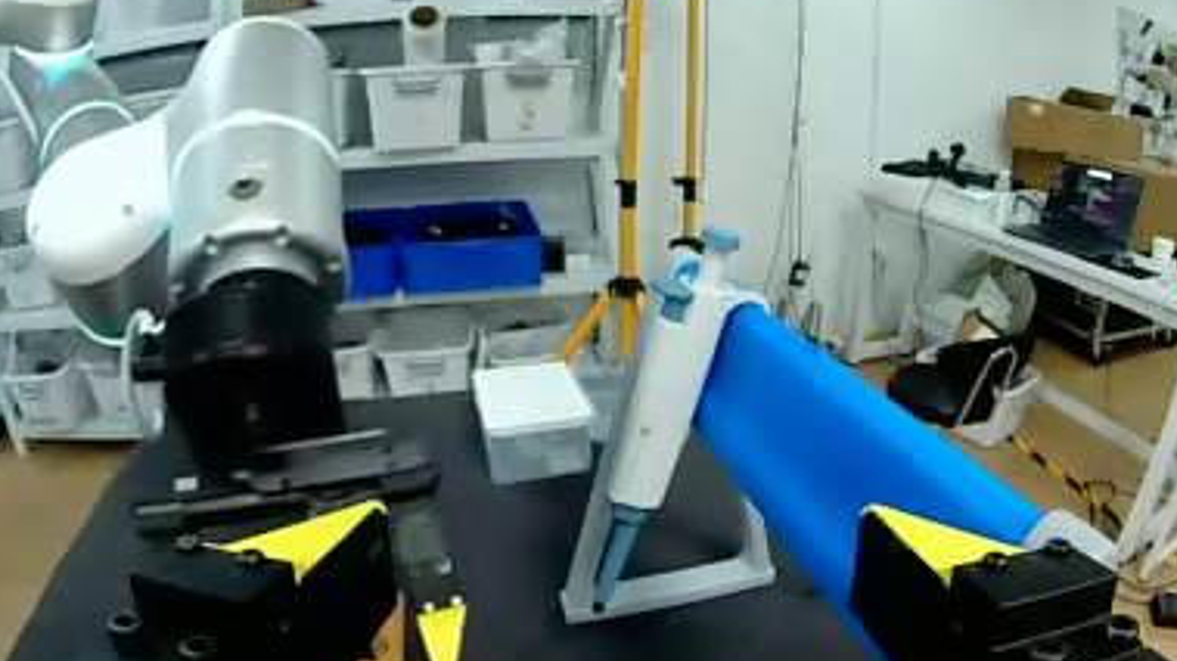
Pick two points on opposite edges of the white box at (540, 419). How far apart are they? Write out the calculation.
Physical size ≈ 10.3 cm
Opposite edges: (483, 429), (590, 412)
Size in the image = √((590 − 483)² + (429 − 412)²) = 108 px
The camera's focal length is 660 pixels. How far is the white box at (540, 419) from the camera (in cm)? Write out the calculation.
Distance = focal length × physical size / size in the image = 660 × 10.3 / 108 = 62.9 cm
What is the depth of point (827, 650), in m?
0.396
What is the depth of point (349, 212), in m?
2.223
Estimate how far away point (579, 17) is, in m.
2.180
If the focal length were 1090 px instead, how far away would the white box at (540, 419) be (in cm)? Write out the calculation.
Distance = focal length × physical size / size in the image = 1090 × 10.3 / 108 = 104.0 cm
